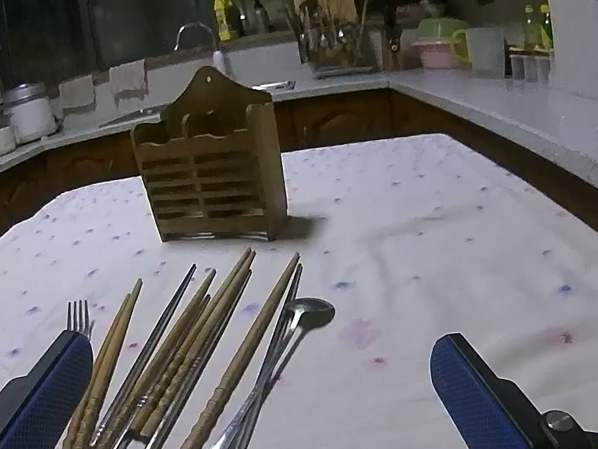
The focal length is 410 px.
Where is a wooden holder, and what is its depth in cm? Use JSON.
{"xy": [211, 170], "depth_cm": 41.4}
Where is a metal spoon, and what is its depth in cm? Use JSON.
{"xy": [310, 313], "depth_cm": 29.1}
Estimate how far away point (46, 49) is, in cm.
208.7
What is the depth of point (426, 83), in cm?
107.4
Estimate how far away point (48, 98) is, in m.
1.996
